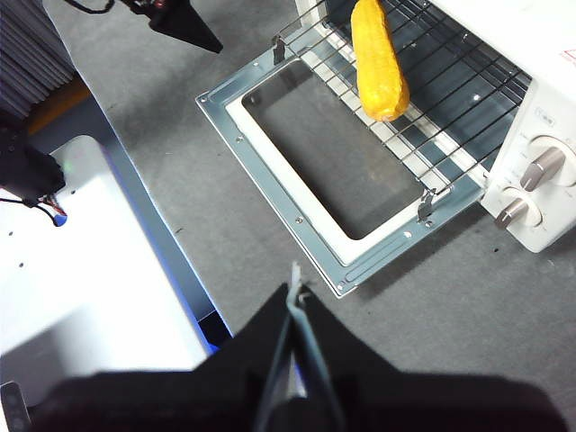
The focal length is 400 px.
Please tell me the depth of the point at (22, 331) as seen from the camera. Use centimetres. Return JSON. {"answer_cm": 45.9}
In this photo, does the point at (22, 74) lie less than 79 cm from the point the shot was taken from? Return JSON. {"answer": false}
Assess if the point at (140, 403) is at a larger distance from the camera than the point at (197, 32). Return JSON. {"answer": false}
I'm wondering how far the point at (22, 74) is from the point at (22, 331). Use centimetres. Return JSON. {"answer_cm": 148.8}
Give me the depth of the point at (46, 200). Use centimetres. Return JSON. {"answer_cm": 50.2}
How much distance separates the camera from the point at (290, 410) in centimetres? Return JSON. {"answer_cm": 9.4}
